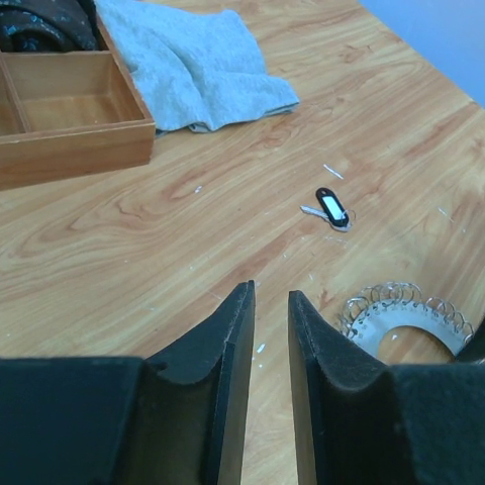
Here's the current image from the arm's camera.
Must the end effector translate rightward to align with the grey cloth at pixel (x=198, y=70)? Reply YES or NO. NO
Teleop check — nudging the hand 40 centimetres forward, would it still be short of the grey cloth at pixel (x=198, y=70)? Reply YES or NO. NO
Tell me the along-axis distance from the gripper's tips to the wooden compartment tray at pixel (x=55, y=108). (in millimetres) 226
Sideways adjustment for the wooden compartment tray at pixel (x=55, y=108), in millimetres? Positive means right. -194
